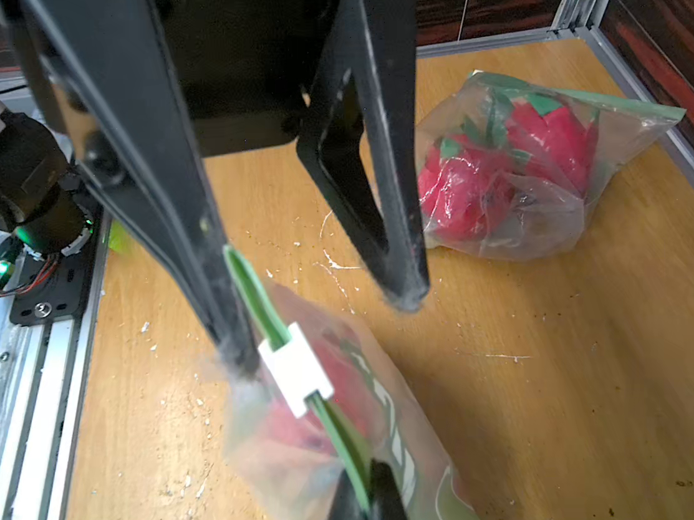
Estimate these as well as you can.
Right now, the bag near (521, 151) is 39.7cm from the gripper tips.
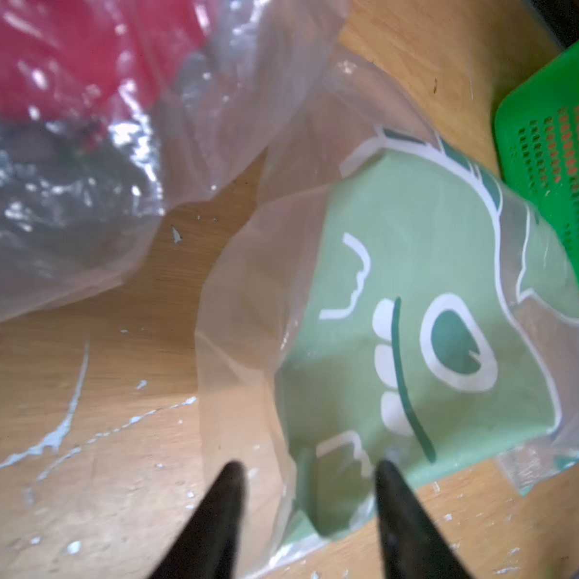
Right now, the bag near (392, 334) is 5.4cm from the gripper tips.
